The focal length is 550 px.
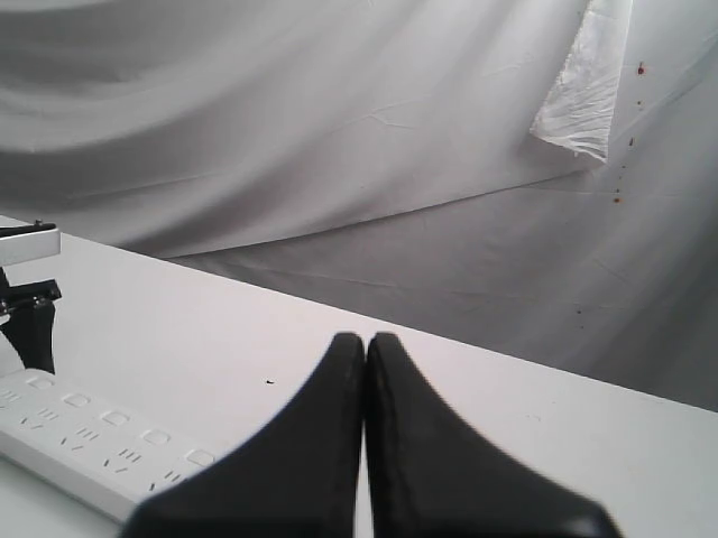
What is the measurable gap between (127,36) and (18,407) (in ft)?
3.638

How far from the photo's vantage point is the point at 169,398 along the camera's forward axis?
1.703 feet

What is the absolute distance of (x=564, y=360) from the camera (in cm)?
121.1

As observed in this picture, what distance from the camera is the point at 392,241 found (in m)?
1.276

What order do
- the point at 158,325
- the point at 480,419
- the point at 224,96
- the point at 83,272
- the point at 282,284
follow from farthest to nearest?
the point at 282,284 → the point at 224,96 → the point at 83,272 → the point at 158,325 → the point at 480,419

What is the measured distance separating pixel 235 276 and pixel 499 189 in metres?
0.701

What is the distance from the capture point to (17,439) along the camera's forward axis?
0.402 m

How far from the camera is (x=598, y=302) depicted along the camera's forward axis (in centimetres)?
116.5

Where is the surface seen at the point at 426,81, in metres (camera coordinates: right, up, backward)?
(0.143, 0.343, -1.154)

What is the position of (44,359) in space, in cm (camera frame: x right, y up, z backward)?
(-28.0, -10.1, -49.9)

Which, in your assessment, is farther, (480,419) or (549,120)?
(549,120)

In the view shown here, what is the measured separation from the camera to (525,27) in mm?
1073

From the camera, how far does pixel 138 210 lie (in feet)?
4.781

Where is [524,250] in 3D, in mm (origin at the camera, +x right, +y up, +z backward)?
(358, -10, -1191)

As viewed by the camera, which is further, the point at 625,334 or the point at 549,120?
the point at 625,334

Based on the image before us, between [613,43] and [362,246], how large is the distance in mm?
651

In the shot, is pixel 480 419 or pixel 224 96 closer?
pixel 480 419

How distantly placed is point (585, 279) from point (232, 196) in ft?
2.719

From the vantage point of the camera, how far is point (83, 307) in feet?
2.202

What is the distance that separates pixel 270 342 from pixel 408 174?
668 mm

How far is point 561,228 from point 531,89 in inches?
11.46

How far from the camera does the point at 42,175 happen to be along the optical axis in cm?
150.3

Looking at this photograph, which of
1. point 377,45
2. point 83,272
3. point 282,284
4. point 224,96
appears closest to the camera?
point 83,272
